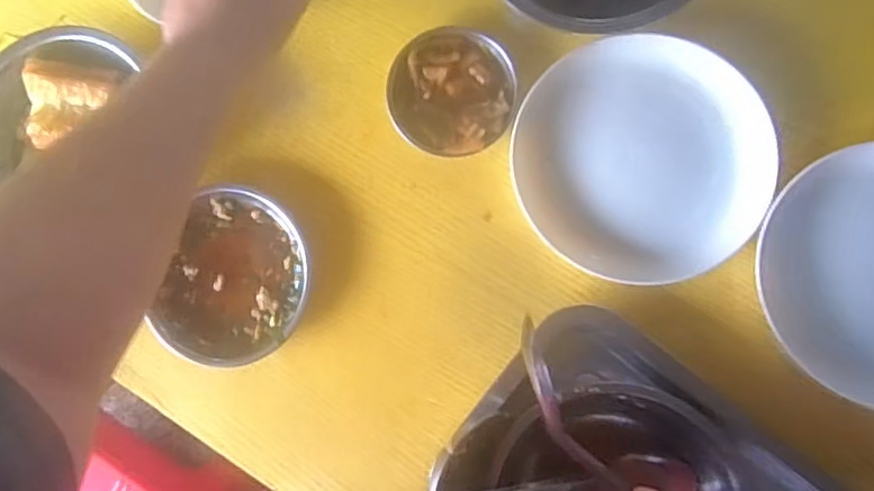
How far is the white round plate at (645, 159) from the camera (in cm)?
47.2
